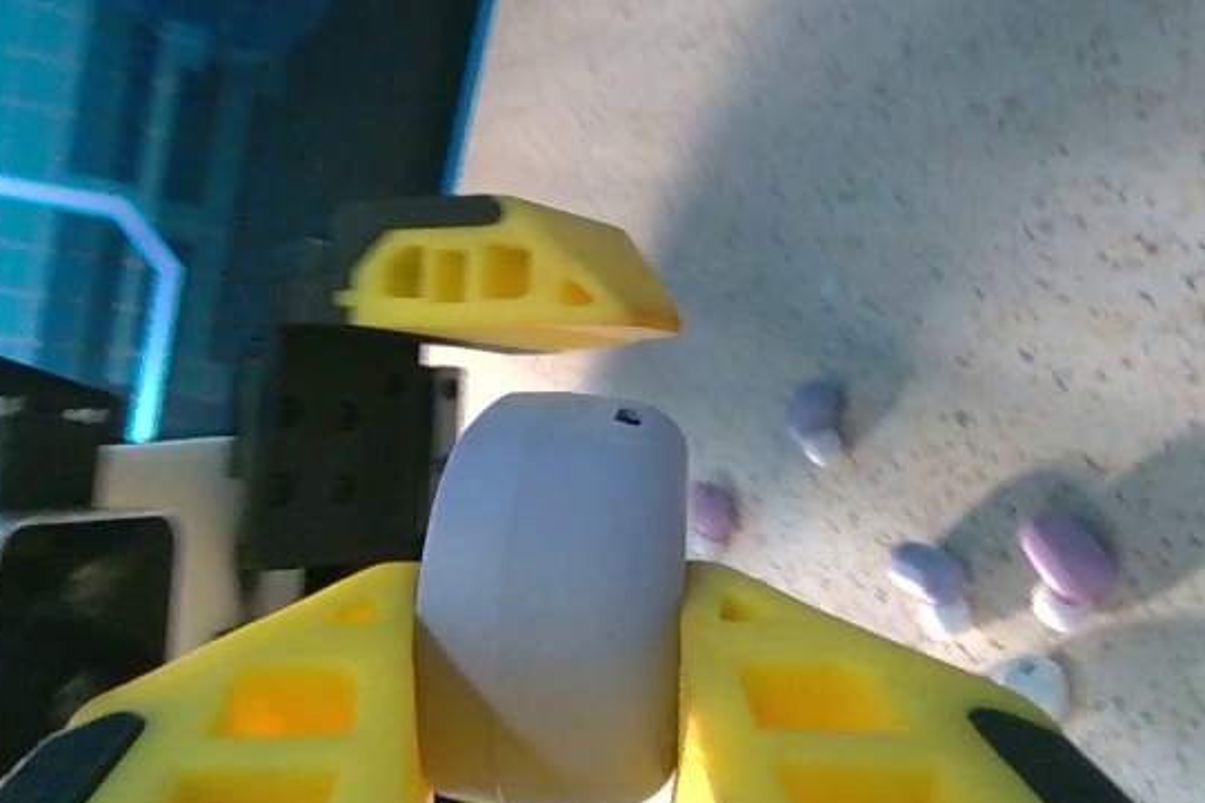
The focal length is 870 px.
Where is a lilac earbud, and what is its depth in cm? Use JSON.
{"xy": [1077, 568], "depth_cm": 20.1}
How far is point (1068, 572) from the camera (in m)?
0.201
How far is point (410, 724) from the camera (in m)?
0.075
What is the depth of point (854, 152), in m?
0.306
